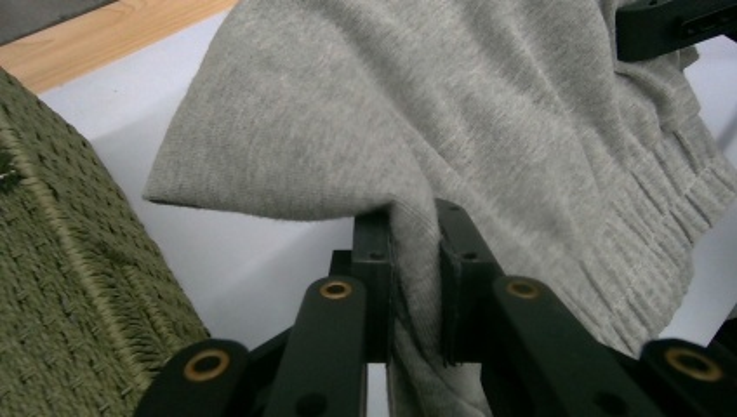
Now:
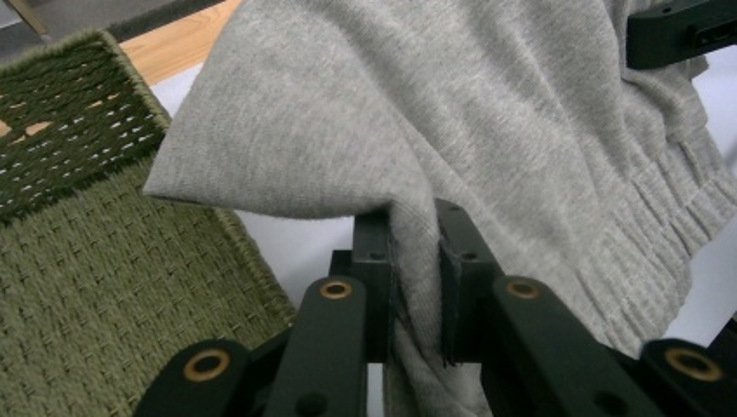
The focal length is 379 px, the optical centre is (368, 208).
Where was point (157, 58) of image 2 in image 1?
[70, 54]
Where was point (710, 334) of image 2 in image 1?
hidden
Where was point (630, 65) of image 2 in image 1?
moved
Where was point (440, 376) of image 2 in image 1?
moved
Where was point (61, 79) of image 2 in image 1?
out of view
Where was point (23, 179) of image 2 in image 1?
out of view
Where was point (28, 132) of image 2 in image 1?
out of view
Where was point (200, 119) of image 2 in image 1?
moved
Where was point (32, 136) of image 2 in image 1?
out of view
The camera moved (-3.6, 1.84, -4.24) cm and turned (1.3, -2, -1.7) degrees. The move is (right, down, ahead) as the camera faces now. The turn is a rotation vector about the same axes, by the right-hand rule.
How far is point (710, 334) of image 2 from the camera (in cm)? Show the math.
In image 1: hidden, so can't triangulate
Depth ≈ 30.9 cm
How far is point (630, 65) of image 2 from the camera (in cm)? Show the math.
In image 1: it moved, so can't triangulate
Depth ≈ 15.4 cm
